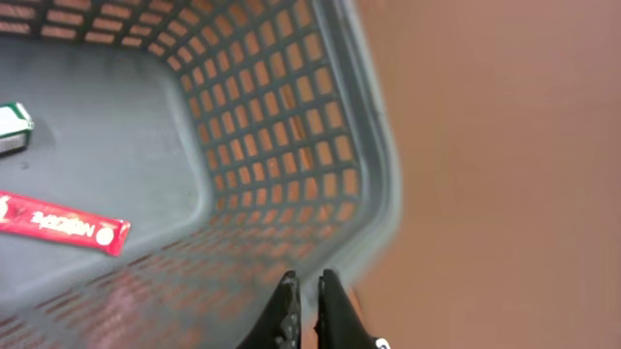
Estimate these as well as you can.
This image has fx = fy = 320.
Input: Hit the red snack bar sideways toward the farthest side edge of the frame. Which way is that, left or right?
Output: right
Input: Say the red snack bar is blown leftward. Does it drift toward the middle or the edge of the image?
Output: the edge
